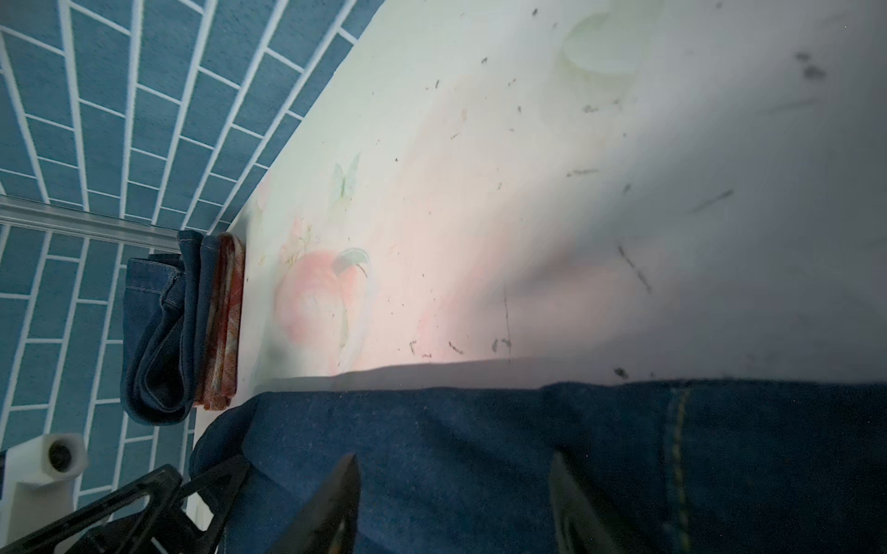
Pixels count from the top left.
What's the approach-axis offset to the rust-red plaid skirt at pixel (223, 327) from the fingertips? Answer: Roughly 27.8 centimetres ahead of the tips.
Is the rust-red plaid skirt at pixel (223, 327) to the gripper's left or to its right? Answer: For the rust-red plaid skirt at pixel (223, 327), it's left.
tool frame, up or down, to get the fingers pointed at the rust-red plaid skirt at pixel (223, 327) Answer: In gripper coordinates, pointing straight at the rust-red plaid skirt at pixel (223, 327) requires the gripper to move down.
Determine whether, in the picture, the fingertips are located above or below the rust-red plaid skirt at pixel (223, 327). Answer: The fingertips appear below the rust-red plaid skirt at pixel (223, 327) in the picture.
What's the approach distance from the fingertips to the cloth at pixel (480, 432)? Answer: Something like 2.3 centimetres.
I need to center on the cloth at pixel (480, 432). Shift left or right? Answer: right
